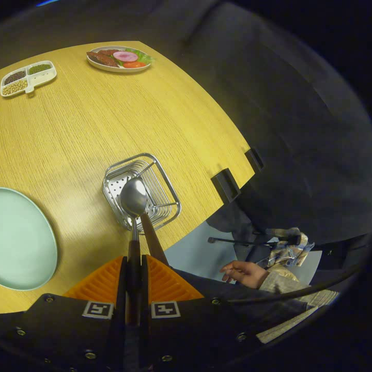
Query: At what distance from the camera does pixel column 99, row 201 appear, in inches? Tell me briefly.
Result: Somewhere near 10.0 inches.
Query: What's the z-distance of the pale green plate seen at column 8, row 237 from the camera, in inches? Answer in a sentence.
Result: That's 5.4 inches.
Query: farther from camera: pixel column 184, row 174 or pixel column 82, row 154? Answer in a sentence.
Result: Pixel column 184, row 174 lies farther out.
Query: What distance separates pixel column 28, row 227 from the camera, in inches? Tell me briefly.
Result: Somewhere near 6.5 inches.
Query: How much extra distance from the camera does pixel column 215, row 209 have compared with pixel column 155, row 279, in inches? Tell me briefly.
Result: Around 11.1 inches, I think.
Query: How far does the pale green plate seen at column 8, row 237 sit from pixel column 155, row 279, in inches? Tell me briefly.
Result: Just about 10.5 inches.
